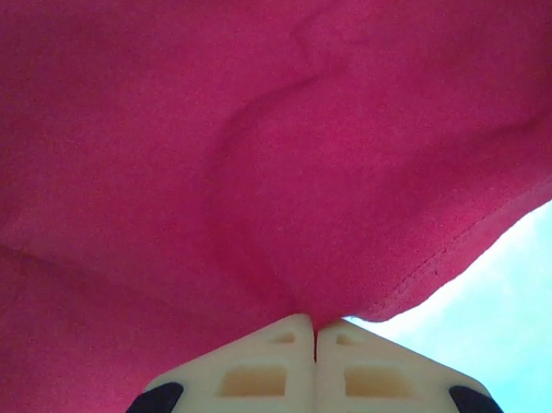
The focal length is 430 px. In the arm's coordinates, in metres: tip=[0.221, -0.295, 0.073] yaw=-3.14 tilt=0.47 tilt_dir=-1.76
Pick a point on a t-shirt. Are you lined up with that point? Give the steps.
T-shirt: at (300, 114)
Going straight down, the gripper lands at: (304, 294)
Error right in the picture ~ -0.002 m
Error up in the picture ~ 0.056 m
Picture right, in the arm's axes = (cos(yaw), sin(yaw)) = (cos(-3.14), sin(-3.14)) = (-1.000, -0.002)
Picture up, in the arm's axes = (-sin(yaw), cos(yaw)) = (0.002, -1.000)
Move = error right * picture right + error up * picture up = -0.002 * (-1.000, -0.002) + 0.056 * (0.002, -1.000) = (0.002, -0.056) m
Target = tip + move = (0.221, -0.295) + (0.002, -0.056) = (0.223, -0.351) m
Length of the move = sqrt(0.002**2 + (-0.056)**2) = 0.056 m
Lined up (within 0.02 m)? 0.056 >= 0.02, so no
